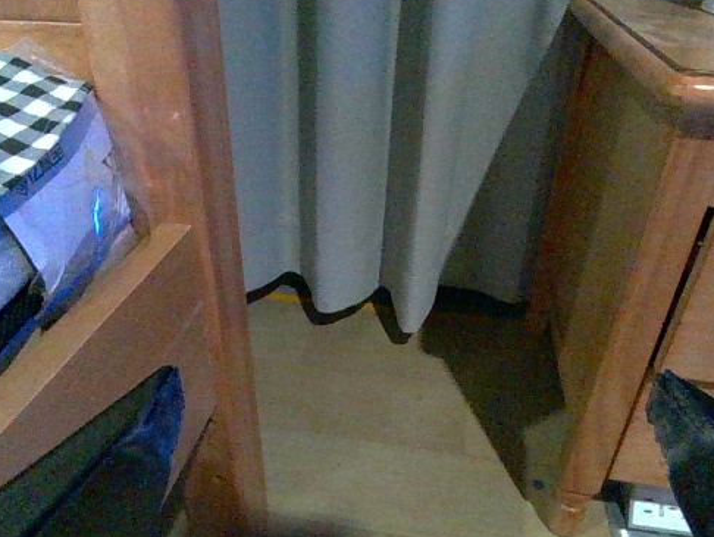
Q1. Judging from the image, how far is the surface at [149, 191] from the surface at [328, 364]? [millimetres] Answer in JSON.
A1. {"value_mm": 536}

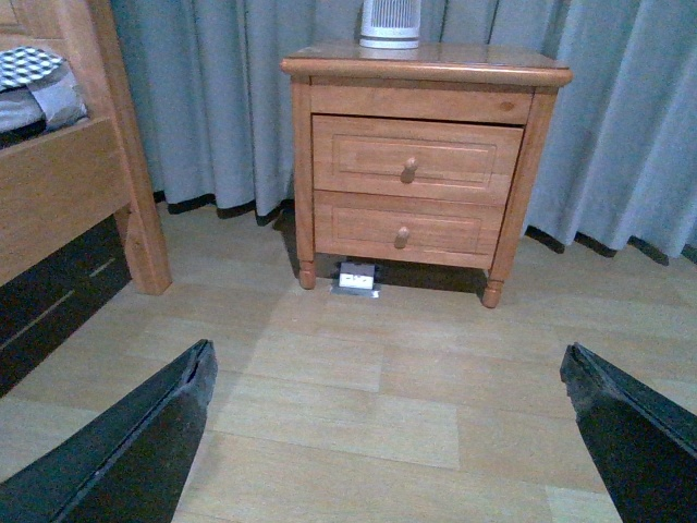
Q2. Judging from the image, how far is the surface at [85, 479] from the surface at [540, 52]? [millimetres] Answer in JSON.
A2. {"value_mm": 1068}

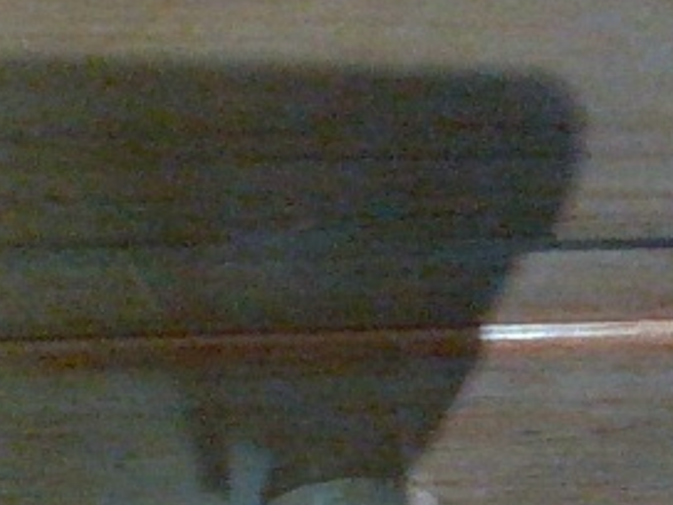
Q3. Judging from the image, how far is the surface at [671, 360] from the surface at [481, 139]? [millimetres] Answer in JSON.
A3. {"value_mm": 34}

